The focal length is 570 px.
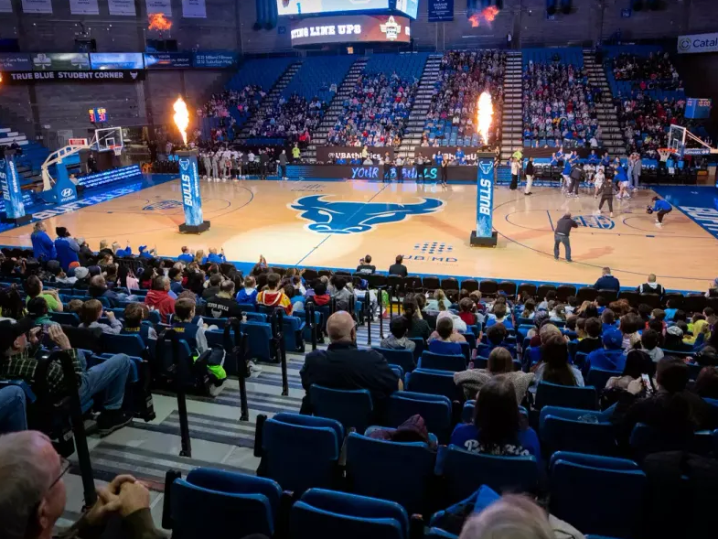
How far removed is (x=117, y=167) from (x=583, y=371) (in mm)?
27786

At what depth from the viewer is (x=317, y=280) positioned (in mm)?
9306

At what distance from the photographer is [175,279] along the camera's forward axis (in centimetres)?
1059

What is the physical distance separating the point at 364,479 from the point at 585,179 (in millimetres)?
23622

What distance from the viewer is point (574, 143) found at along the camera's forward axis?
27.2 m

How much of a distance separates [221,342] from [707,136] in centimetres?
2805

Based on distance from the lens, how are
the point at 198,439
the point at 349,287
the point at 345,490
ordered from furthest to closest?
1. the point at 349,287
2. the point at 198,439
3. the point at 345,490

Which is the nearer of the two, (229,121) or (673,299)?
(673,299)

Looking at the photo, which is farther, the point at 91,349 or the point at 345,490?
the point at 91,349

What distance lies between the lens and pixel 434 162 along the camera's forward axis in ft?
89.3

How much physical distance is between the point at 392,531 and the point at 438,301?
21.4 feet

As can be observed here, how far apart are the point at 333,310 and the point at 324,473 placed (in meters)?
5.45

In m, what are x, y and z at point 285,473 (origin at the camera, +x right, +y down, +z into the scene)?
(-0.48, 1.34, 3.82)

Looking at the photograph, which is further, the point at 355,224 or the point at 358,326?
the point at 355,224

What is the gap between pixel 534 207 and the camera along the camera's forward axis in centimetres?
2109

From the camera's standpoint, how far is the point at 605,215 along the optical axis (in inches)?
766

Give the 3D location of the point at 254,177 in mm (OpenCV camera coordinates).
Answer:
(-5298, -4679, 29168)

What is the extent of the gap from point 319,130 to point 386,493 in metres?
30.1

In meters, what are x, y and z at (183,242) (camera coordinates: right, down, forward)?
(-5.30, -0.84, 17.46)

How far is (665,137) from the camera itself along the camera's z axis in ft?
86.9

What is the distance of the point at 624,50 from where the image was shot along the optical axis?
1224 inches

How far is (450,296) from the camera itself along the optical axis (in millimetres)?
10751

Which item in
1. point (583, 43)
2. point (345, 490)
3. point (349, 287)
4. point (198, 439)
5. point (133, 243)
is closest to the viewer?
point (345, 490)
